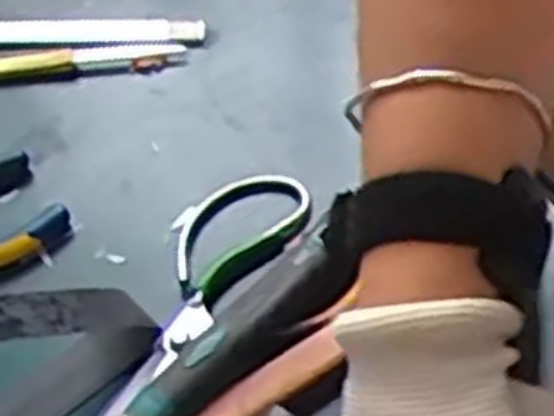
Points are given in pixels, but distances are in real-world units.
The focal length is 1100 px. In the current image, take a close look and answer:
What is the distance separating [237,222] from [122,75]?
0.473ft

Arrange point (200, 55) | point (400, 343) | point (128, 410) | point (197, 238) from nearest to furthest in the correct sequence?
point (400, 343) < point (128, 410) < point (197, 238) < point (200, 55)

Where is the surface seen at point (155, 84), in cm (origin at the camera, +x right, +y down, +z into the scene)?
(-7.4, -7.5, 68.0)

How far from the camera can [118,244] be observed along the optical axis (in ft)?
1.982

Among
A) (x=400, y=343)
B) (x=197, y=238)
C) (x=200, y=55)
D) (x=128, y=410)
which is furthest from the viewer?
(x=200, y=55)

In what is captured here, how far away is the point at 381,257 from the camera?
0.309 metres

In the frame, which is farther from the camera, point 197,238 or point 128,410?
point 197,238

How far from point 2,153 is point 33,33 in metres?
0.101

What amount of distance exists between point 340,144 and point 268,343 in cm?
16.2

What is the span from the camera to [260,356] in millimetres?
539

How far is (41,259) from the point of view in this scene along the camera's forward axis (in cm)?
59.7

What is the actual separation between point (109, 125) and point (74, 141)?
23mm

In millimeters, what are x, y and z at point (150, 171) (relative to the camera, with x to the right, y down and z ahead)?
(-73, -21, 643)

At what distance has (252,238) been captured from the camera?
591mm

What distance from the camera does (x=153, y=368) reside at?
54.5 cm

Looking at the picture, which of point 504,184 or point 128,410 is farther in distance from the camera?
point 128,410

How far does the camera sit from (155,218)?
615 millimetres

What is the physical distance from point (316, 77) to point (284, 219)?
0.424 ft

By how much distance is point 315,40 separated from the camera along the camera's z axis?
71.7cm

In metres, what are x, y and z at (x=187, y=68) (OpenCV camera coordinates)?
(-0.056, -0.087, 0.694)

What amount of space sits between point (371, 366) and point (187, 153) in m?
0.366

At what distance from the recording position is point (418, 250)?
30.0 cm

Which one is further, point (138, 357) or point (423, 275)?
point (138, 357)
